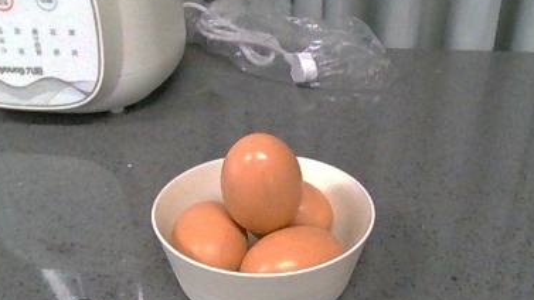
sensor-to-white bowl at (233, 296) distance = 28 cm.
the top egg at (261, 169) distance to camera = 29 cm.
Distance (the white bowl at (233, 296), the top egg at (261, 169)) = 7 cm.
